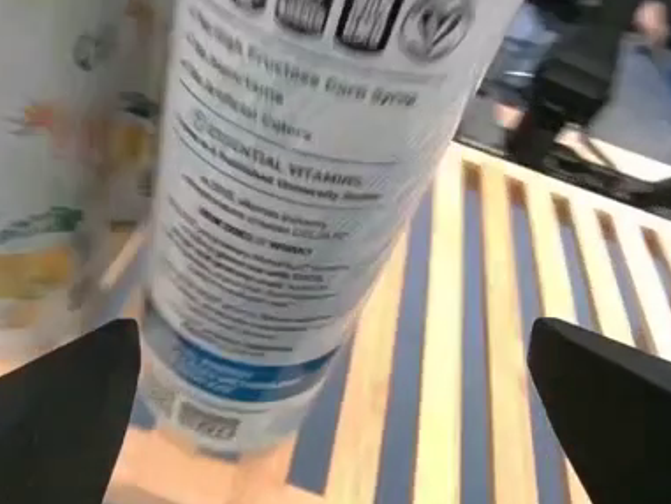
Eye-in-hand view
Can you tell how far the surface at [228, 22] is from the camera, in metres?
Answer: I'd say 0.085 m.
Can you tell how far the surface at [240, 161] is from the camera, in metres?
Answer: I'd say 0.098 m.
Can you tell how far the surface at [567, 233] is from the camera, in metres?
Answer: I'd say 0.331 m.
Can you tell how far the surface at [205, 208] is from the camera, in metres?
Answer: I'd say 0.107 m.
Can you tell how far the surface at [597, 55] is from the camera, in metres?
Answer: I'd say 0.618 m.
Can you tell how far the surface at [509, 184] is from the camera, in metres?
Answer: I'd say 0.347 m.
